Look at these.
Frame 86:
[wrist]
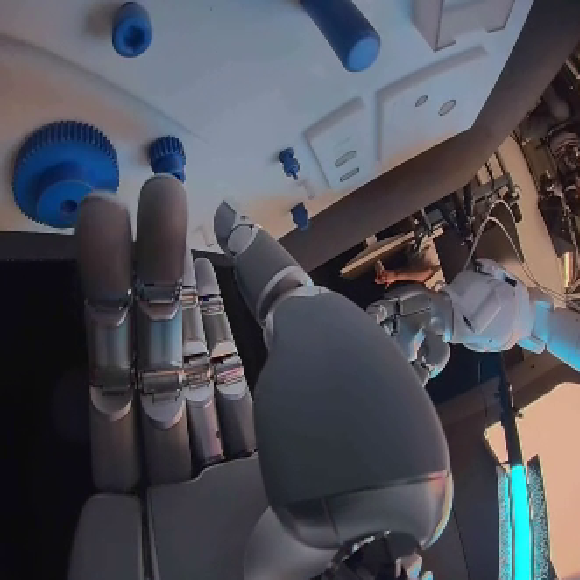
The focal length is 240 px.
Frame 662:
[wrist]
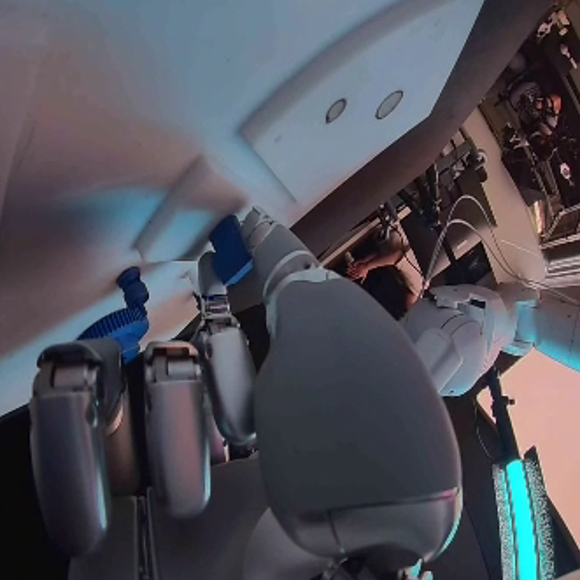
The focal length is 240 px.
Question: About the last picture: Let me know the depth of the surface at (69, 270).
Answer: 73 mm

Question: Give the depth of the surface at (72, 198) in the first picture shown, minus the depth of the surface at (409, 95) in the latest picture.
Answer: -43 mm

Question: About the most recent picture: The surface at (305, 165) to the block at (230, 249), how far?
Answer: 62 mm

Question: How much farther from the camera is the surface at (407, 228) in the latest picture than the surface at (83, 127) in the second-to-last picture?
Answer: 1253 mm

